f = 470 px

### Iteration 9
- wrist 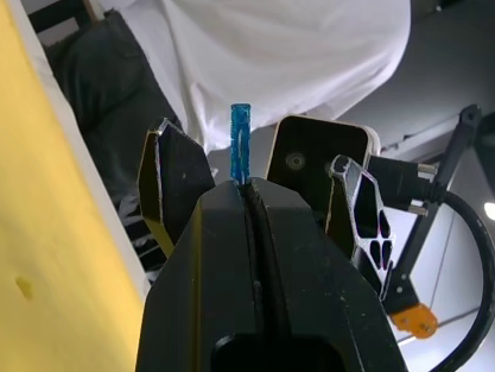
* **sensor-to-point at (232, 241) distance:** 0.071 m.
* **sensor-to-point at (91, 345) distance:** 0.389 m.
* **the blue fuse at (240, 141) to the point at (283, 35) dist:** 0.906 m.

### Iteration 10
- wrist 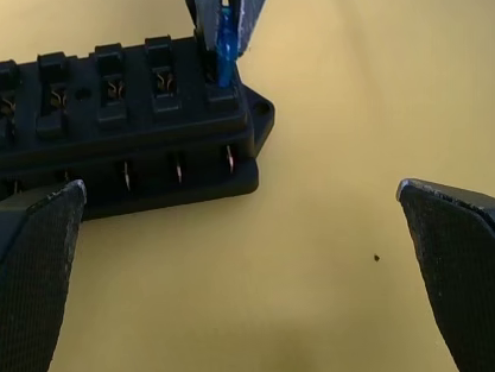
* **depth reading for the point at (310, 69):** 0.168 m.
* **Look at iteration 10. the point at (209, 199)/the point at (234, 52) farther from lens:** The point at (209, 199).
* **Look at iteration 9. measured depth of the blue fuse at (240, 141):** 0.108 m.
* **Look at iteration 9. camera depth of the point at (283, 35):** 0.960 m.
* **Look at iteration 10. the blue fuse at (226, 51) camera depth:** 0.117 m.
